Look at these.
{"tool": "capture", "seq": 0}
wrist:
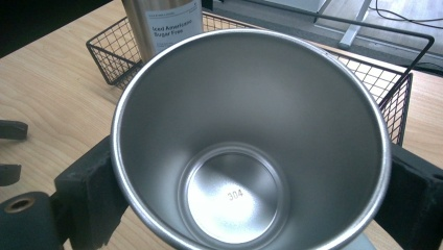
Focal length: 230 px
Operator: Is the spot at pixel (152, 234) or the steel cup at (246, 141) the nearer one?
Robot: The steel cup at (246, 141).
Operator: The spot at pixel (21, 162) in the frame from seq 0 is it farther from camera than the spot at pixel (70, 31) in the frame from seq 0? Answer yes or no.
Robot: No.
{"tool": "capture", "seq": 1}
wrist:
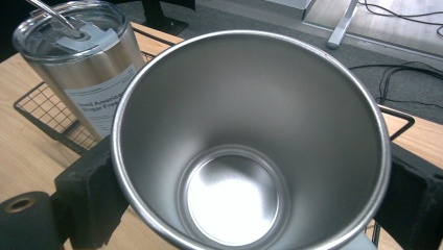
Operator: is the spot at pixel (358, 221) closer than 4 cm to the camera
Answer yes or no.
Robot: No.
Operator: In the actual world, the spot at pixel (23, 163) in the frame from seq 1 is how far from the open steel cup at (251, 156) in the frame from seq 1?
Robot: ~33.3 cm.
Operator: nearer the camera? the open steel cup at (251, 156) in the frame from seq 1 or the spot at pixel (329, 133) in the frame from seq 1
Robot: The spot at pixel (329, 133) in the frame from seq 1.
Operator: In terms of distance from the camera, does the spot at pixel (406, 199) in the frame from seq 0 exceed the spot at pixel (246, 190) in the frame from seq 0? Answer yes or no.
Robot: No.
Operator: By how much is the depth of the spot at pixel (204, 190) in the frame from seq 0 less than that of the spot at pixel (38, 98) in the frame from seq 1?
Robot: 25.8 cm.
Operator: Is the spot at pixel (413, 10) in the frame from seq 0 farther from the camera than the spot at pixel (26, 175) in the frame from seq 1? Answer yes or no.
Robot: Yes.
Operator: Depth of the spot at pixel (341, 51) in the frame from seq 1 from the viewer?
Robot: ~144.3 cm.
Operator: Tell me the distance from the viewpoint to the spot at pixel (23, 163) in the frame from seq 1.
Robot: ~29.9 cm.
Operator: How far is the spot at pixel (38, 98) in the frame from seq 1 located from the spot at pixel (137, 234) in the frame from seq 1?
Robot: ~29.0 cm.
